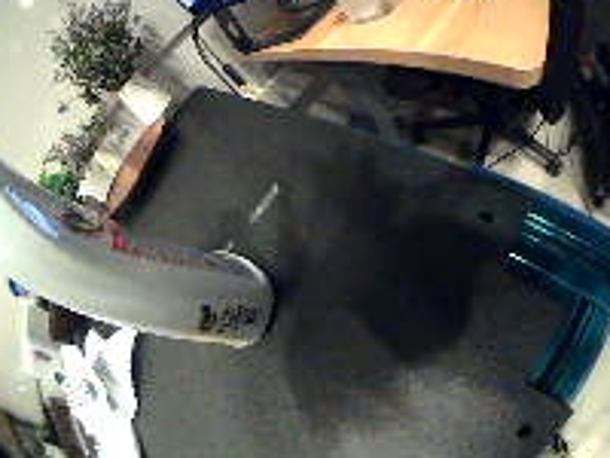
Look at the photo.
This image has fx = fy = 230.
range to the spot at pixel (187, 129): 430 mm
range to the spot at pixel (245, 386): 158 mm
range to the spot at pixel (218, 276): 131 mm
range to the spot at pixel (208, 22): 505 mm
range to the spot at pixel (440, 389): 98 mm
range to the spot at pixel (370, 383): 119 mm
